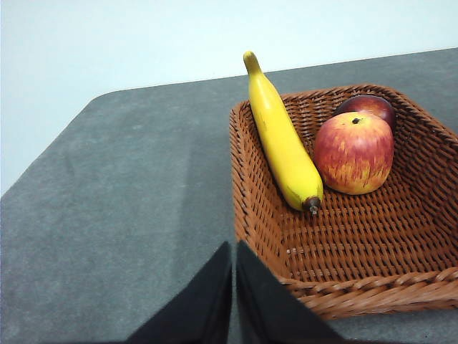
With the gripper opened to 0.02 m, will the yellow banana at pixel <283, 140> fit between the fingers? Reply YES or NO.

NO.

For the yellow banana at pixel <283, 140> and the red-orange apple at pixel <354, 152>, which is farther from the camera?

yellow banana

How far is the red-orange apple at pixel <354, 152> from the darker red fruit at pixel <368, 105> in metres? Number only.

0.078

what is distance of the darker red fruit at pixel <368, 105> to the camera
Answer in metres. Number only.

0.328

